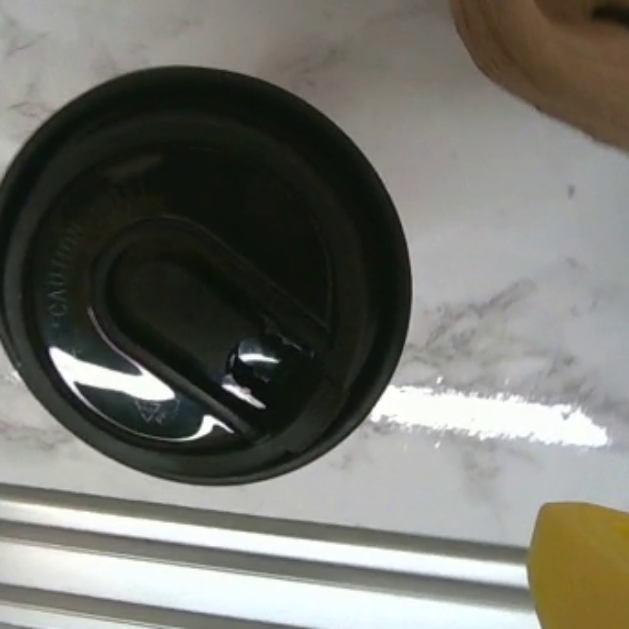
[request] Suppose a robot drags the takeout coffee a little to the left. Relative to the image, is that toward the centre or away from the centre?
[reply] away from the centre
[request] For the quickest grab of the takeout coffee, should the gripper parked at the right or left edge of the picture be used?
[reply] left
